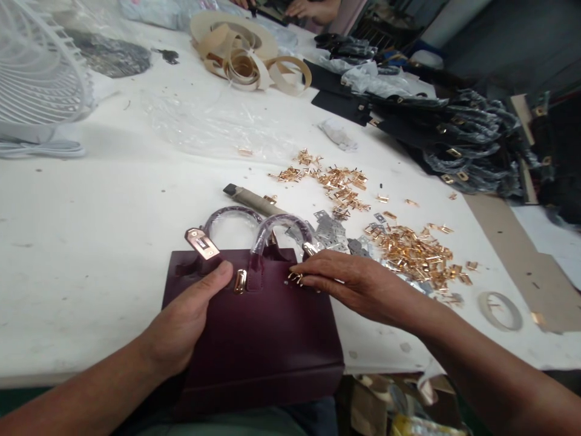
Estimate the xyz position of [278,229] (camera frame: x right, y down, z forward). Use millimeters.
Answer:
(-22, 27, 329)

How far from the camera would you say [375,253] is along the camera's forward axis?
1.271 feet

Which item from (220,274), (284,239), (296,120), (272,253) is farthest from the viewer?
(296,120)

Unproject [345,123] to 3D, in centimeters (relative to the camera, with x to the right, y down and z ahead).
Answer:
(16.6, -38.2, 60.7)

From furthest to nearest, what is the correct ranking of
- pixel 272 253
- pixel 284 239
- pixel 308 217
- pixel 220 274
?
1. pixel 308 217
2. pixel 284 239
3. pixel 272 253
4. pixel 220 274

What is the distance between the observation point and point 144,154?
30.7cm

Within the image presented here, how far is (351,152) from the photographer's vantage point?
20.94 inches

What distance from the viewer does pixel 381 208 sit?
46.4cm

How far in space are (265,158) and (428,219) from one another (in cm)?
45.0

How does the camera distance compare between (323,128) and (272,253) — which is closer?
(272,253)

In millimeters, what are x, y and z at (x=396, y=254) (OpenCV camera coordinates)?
(206, 96, 399)

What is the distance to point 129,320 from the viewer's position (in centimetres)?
19.6

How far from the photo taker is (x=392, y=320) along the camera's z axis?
19.7 cm

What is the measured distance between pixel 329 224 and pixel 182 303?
28.8 cm

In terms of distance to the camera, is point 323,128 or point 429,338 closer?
point 429,338

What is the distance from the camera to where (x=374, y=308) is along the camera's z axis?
201 mm

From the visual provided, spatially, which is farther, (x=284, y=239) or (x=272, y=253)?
(x=284, y=239)

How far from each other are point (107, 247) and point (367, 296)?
12.69 inches

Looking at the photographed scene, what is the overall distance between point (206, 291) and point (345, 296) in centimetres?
14.5

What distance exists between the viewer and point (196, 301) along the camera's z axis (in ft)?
0.520

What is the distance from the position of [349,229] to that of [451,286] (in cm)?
25.7

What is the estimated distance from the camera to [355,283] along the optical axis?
0.205 metres

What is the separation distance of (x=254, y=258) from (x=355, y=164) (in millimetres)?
432
